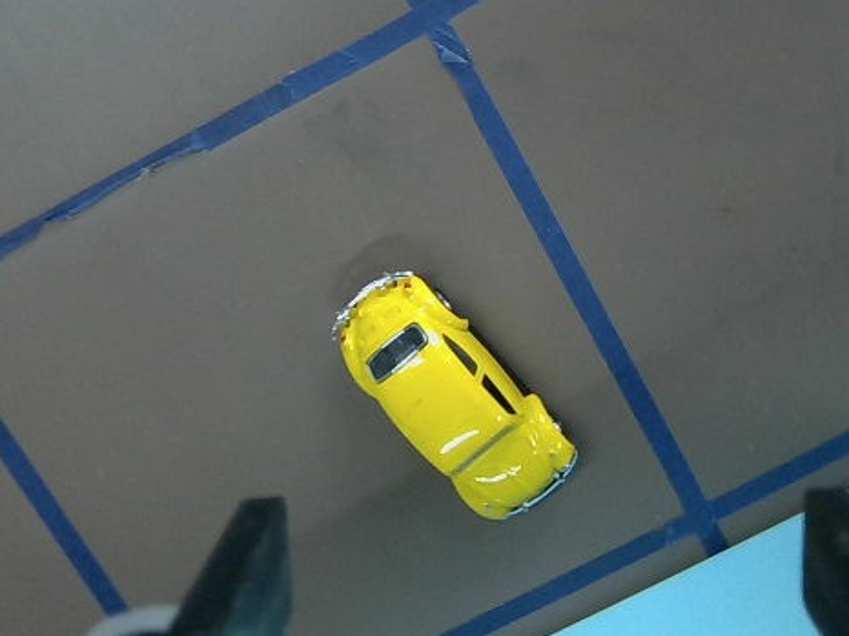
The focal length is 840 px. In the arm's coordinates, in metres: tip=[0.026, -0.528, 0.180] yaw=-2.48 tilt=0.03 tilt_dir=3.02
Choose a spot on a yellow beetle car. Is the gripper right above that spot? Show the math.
Yellow beetle car: at (414, 356)
Spot straight below the gripper: (498, 297)
Offset right in the image ~ -0.033 m
Offset up in the image ~ -0.015 m
Image right, in the arm's axes = (cos(yaw), sin(yaw)) = (cos(-2.48), sin(-2.48)) = (-0.789, -0.614)
Image up, in the arm's axes = (-sin(yaw), cos(yaw)) = (0.614, -0.789)
Move = offset right * image right + offset up * image up = -0.033 * (-0.789, -0.614) + (-0.015) * (0.614, -0.789) = (0.017, 0.032) m
Target = tip + move = (0.026, -0.528) + (0.017, 0.032) = (0.043, -0.496) m
Length of the move = sqrt(0.017**2 + 0.032**2) = 0.036 m
Lined up (within 0.02 m)? 0.036 >= 0.02, so no
